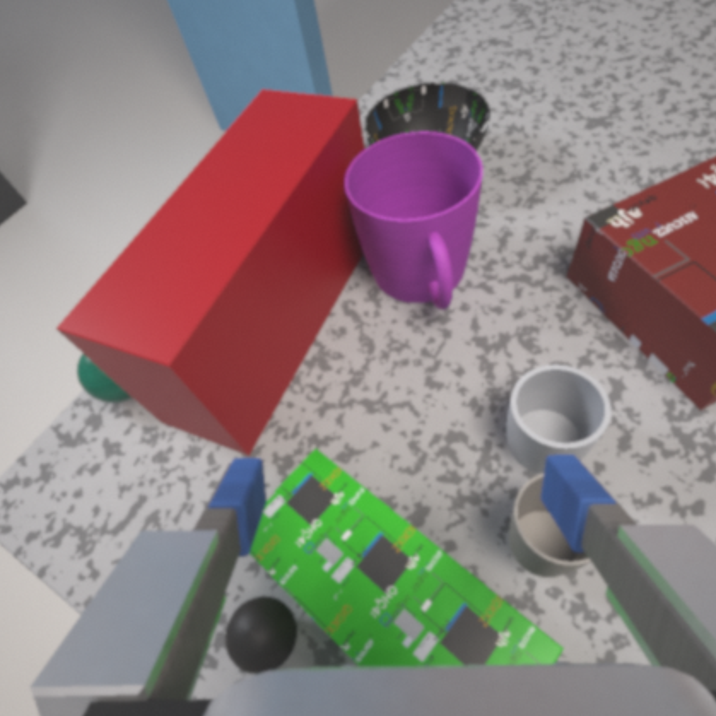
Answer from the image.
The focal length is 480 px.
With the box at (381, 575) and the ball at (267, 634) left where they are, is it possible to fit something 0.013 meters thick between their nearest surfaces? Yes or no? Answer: No
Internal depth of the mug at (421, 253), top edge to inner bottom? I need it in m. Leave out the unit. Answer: 0.088
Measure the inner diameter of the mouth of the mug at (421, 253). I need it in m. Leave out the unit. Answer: 0.093
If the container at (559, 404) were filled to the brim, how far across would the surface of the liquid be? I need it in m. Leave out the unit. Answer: 0.049
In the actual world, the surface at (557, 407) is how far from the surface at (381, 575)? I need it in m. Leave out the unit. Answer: 0.169
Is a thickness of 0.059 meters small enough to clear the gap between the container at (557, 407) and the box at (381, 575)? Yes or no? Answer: Yes
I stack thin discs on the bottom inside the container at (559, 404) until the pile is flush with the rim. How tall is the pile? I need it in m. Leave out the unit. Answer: 0.048
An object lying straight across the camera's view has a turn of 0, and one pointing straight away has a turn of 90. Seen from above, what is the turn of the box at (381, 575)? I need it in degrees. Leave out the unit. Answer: 42
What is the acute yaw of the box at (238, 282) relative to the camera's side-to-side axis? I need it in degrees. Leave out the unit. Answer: 66
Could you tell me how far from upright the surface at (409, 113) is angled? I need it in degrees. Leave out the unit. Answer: 26
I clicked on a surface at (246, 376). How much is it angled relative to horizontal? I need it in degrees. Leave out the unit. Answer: 90
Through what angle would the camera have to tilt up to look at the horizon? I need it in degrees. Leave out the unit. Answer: 54
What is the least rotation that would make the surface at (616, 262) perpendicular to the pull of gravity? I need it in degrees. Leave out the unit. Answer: 90
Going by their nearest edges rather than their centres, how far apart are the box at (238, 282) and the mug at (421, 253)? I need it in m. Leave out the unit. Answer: 0.005
